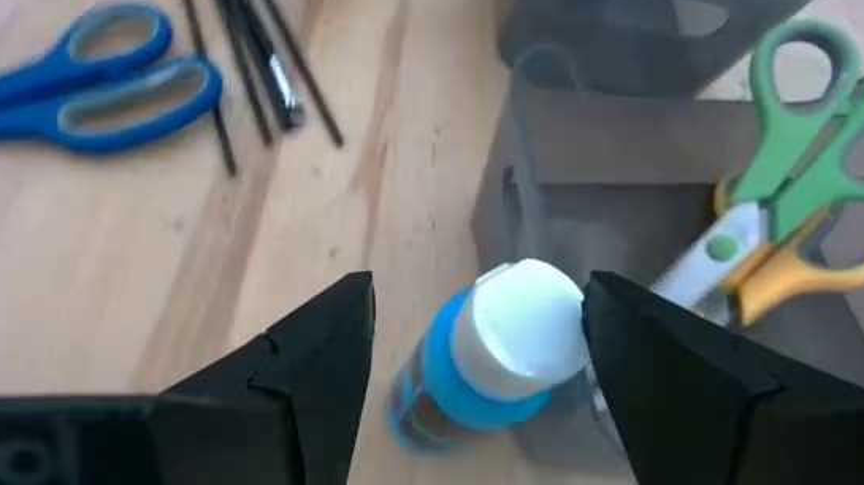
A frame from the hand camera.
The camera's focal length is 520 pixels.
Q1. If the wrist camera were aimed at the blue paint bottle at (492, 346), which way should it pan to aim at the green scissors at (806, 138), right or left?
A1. Right.

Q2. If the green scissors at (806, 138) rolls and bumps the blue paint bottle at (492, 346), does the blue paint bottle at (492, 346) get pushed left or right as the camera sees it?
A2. Left.

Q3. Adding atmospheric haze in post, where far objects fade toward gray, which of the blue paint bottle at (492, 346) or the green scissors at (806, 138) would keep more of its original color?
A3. The blue paint bottle.

